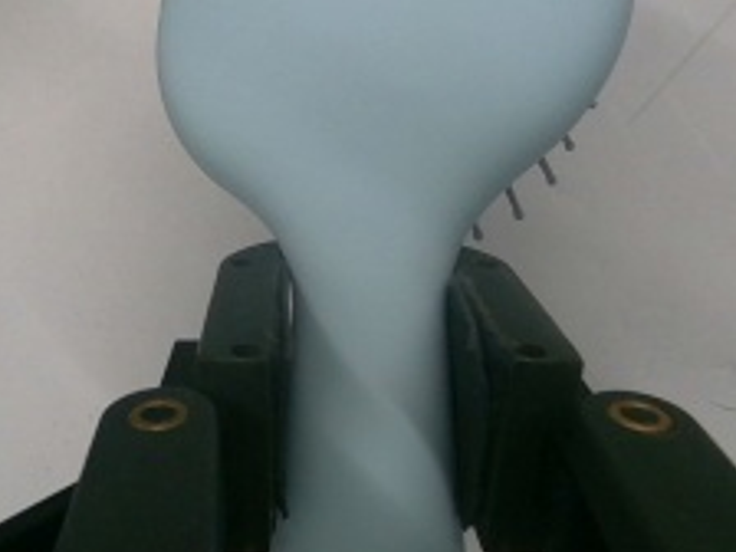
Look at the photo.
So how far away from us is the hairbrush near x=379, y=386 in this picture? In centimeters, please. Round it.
Estimated at 8cm.

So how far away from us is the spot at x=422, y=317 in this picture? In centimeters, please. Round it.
Estimated at 8cm.

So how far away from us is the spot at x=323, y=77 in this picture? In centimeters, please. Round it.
Estimated at 8cm.

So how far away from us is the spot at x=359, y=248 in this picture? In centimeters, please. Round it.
Estimated at 8cm.

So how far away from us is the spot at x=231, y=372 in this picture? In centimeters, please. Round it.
Estimated at 7cm.

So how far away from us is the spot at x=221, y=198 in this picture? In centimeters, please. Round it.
Estimated at 20cm.

